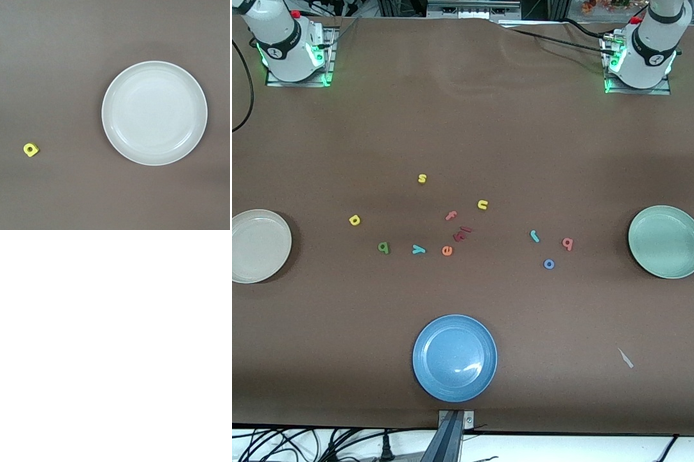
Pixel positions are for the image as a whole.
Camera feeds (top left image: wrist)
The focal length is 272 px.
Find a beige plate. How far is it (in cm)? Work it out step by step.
Pixel: (154, 113)
Opposite edges: (100, 113), (207, 113)
Apparent size = 207 - 100 = 107 px
Real size ≈ 20.0 cm
Distance = focal length · real size / apparent size = 272 · 20.0 / 107 = 50.8 cm
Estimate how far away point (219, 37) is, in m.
0.49
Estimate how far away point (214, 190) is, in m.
0.58
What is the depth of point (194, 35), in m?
0.49
